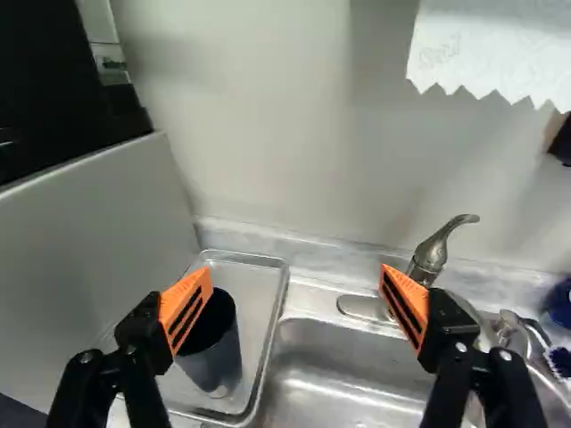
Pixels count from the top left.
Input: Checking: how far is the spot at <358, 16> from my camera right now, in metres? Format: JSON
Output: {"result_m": 0.289}
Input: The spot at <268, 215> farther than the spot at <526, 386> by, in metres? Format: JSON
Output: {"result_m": 0.431}
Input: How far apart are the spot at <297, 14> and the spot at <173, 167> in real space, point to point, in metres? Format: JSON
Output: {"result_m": 0.317}
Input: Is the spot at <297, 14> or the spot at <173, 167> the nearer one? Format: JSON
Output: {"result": "spot at <297, 14>"}
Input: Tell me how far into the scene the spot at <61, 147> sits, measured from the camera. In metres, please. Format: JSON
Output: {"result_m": 0.234}
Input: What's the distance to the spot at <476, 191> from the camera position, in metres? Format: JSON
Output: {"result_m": 0.390}
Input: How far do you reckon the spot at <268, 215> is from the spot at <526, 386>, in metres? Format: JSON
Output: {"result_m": 0.468}
